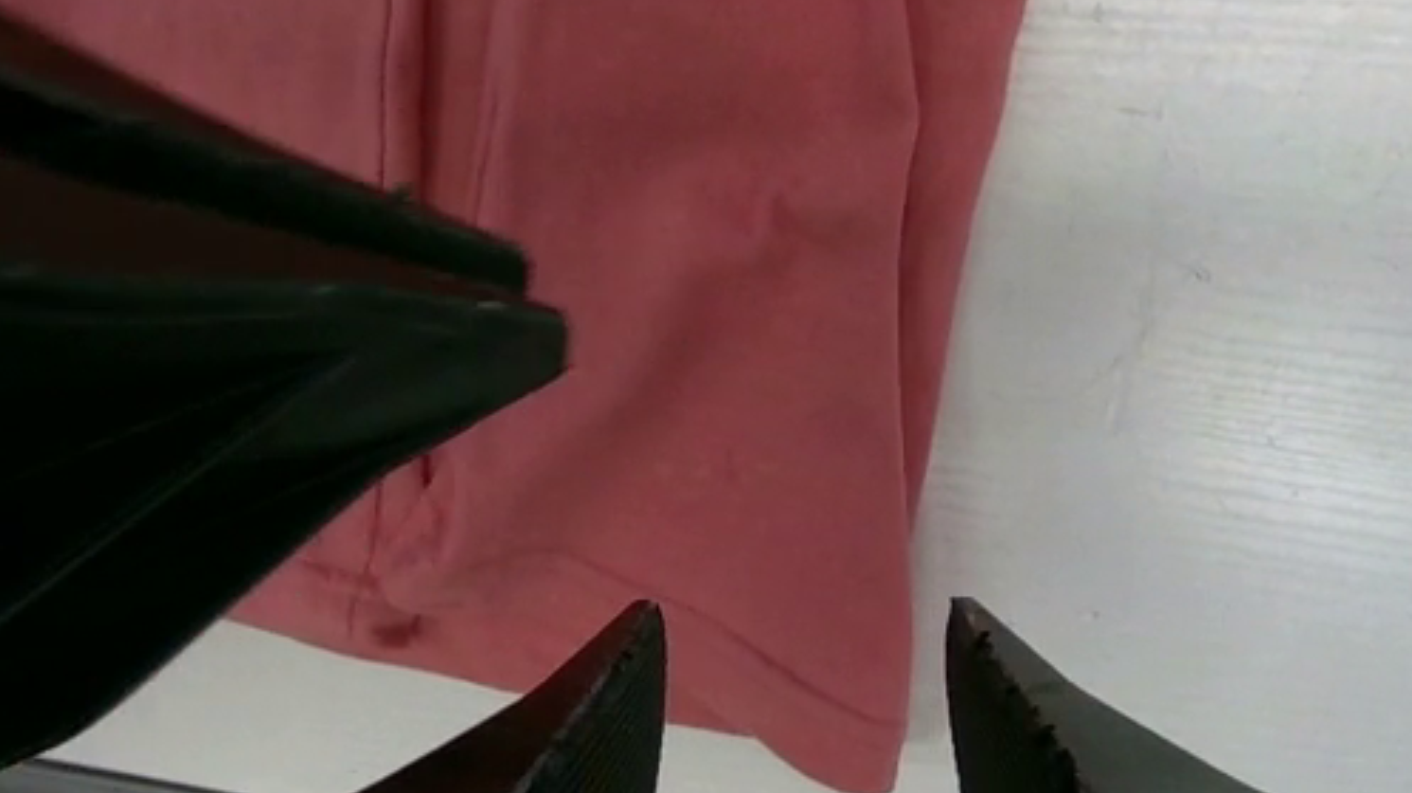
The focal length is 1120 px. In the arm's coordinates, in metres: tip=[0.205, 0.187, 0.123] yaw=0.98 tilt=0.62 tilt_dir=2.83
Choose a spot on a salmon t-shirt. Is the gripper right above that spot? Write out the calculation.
Salmon t-shirt: pixel (671, 29)
Where the gripper would land: (910, 417)
Error right in the image: about -0.051 m
Error up in the image: about 0.084 m
Image right, in the arm's axes = (cos(yaw), sin(yaw)) = (cos(0.98), sin(0.98)) = (0.557, 0.830)
Image up, in the arm's axes = (-sin(yaw), cos(yaw)) = (-0.830, 0.557)
Move = error right * image right + error up * image up = -0.051 * (0.557, 0.830) + 0.084 * (-0.830, 0.557) = (-0.098, 0.004) m
New position = tip + move = (0.205, 0.187) + (-0.098, 0.004) = (0.107, 0.191) m
Distance to move = sqrt((-0.098)^2 + 0.004^2) = 0.098 m
Lined up (within 0.02 m)? 0.098 >= 0.02, so no
